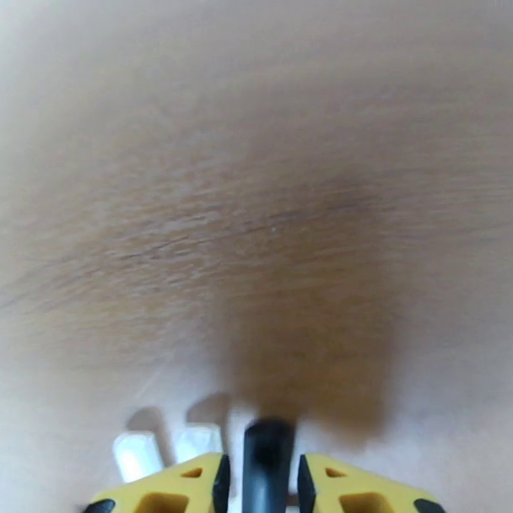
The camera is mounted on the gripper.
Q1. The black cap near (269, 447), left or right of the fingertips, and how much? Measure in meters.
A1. 0.003 m left

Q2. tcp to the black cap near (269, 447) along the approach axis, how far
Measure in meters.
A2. ~0.009 m

